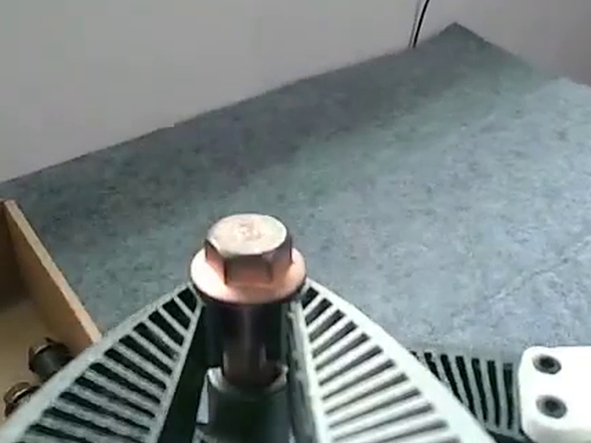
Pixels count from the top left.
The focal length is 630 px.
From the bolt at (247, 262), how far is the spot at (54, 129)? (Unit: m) 0.41 metres
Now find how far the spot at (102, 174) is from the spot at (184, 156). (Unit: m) 0.07 metres
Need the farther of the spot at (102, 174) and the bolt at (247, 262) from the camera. the spot at (102, 174)
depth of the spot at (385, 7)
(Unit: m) 0.65 metres
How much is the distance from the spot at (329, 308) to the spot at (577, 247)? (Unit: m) 0.40 metres
